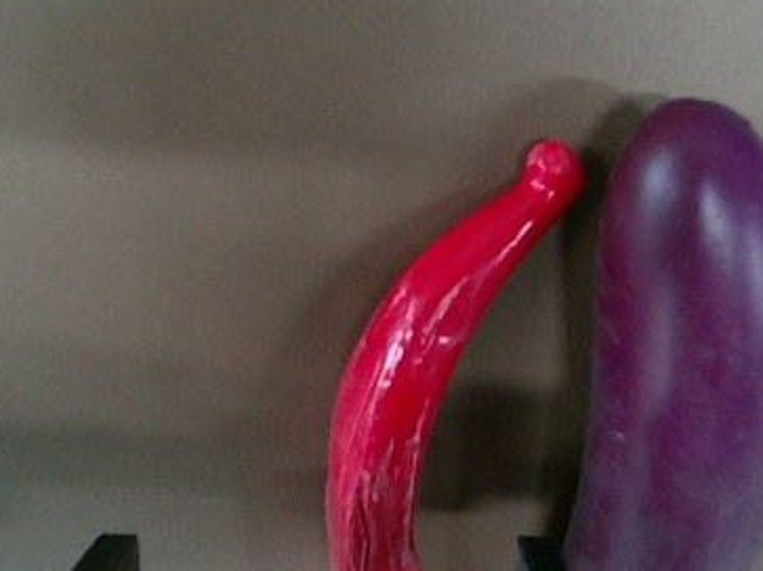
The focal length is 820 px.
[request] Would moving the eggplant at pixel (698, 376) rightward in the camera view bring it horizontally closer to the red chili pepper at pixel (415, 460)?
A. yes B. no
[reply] B
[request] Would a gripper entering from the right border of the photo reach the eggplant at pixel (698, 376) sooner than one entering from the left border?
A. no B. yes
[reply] B
